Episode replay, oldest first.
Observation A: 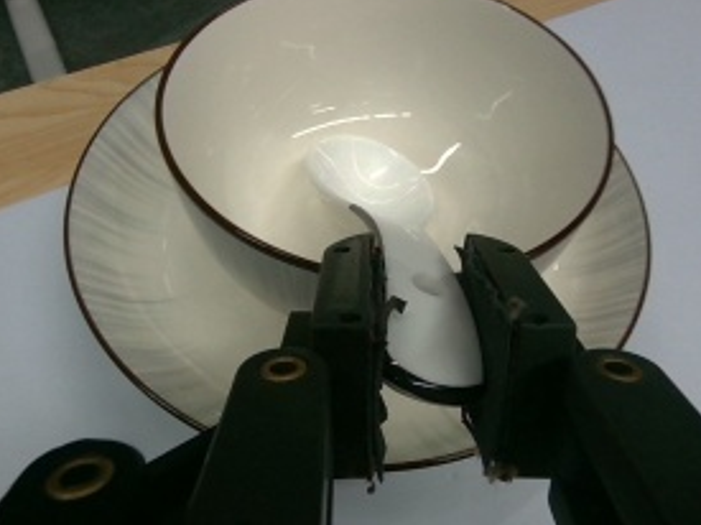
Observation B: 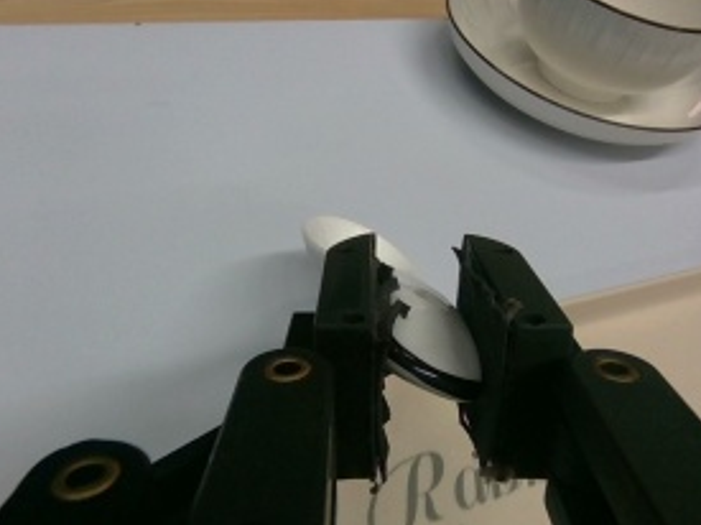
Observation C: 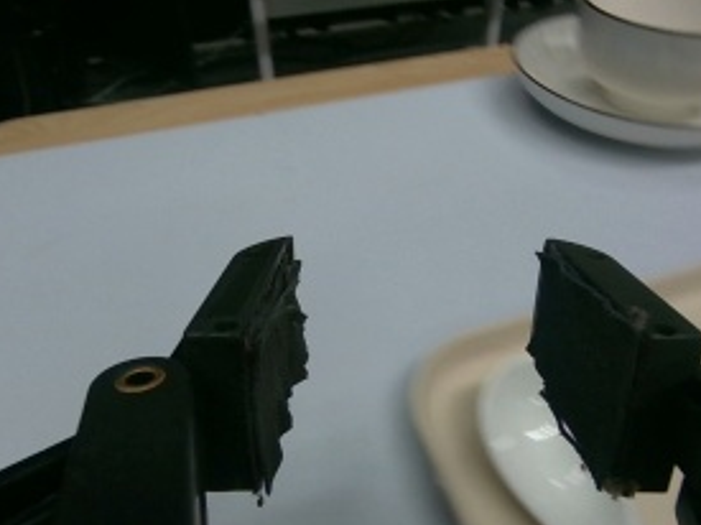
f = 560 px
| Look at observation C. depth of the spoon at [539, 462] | 7.3in |
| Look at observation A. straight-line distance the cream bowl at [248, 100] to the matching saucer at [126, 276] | 2.5in |
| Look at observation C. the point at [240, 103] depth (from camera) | 17.6in |
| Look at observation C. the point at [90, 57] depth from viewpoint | 73.3in |
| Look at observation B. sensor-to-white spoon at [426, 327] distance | 3.8in |
